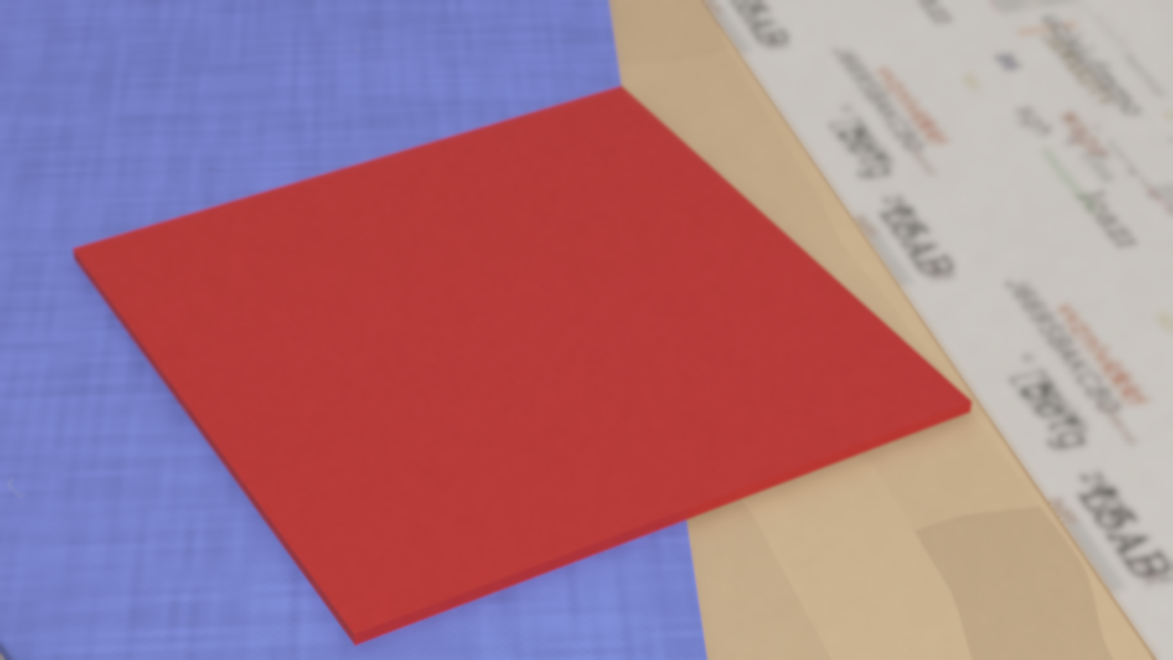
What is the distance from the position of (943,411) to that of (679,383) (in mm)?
40

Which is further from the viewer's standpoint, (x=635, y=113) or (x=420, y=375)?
(x=635, y=113)

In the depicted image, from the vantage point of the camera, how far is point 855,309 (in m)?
0.413

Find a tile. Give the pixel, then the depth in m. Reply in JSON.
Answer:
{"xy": [505, 354], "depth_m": 0.402}

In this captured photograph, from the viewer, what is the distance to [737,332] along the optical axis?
0.408 metres

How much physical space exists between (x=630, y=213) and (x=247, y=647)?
0.114 meters

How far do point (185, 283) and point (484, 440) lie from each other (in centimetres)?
6.2

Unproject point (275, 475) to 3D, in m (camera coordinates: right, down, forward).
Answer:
(-0.045, 0.021, 0.379)

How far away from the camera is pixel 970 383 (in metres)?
1.577

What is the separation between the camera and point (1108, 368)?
62.57 inches

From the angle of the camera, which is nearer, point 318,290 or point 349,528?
point 349,528

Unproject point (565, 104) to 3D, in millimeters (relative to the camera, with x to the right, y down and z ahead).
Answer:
(-4, -39, 460)

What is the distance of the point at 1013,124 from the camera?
180.8 cm

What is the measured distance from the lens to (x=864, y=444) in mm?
387

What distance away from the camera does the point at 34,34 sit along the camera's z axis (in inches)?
18.94

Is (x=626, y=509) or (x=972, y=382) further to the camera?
(x=972, y=382)

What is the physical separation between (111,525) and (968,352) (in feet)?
4.146

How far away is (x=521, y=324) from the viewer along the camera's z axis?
409 mm
